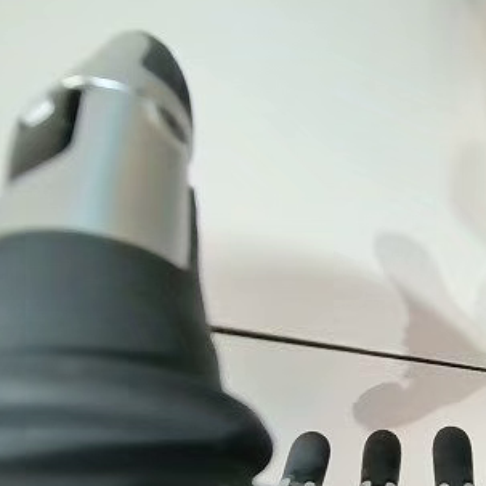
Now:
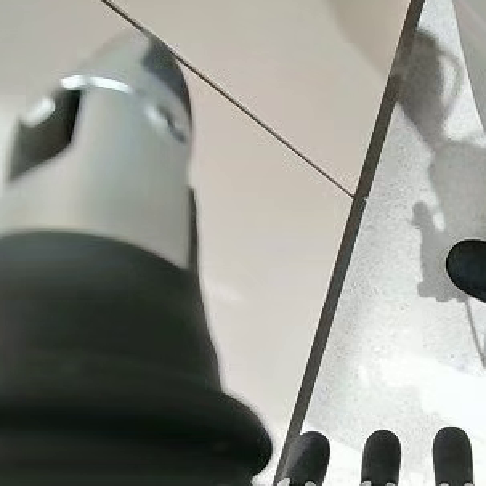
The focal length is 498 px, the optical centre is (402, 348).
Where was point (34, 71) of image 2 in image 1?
[339, 449]
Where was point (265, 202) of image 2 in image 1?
[468, 430]
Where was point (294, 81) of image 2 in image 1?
[462, 313]
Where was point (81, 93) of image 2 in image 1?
on the gripper
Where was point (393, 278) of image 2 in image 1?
out of view
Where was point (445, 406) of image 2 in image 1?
out of view
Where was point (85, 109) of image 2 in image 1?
on the gripper
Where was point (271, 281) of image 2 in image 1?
out of view
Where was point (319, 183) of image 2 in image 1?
out of view
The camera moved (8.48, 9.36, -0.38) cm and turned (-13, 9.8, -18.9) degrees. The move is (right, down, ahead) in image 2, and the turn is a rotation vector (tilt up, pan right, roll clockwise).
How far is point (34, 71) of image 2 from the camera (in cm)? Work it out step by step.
Match in image 1: (339, 449)
Lens distortion: too large to triangulate
Estimated depth: about 21.4 cm
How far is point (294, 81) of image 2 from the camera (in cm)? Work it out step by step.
Match in image 1: (462, 313)
Lens distortion: too large to triangulate
Estimated depth: about 38.5 cm
